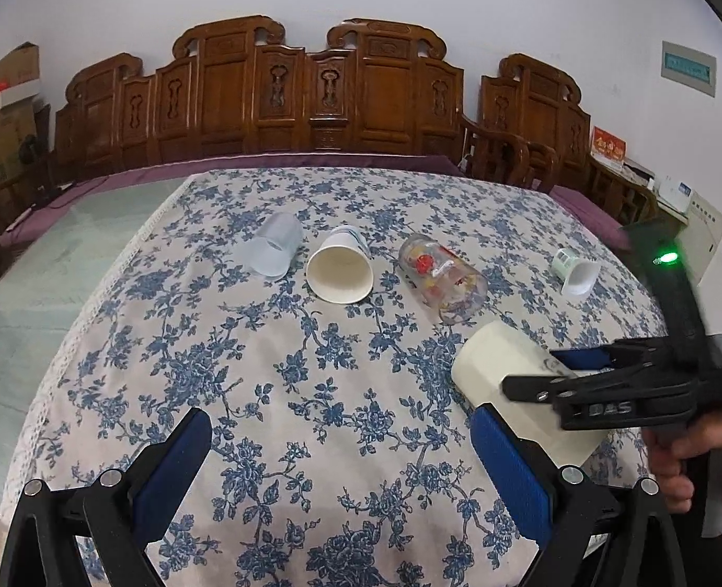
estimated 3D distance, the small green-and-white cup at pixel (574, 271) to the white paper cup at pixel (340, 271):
34.4 cm
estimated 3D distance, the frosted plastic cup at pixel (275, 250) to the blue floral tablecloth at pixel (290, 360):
14.0 cm
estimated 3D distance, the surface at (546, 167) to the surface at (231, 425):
109.1 cm
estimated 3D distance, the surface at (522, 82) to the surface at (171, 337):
171.6 cm
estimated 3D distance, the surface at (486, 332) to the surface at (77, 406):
38.0 cm
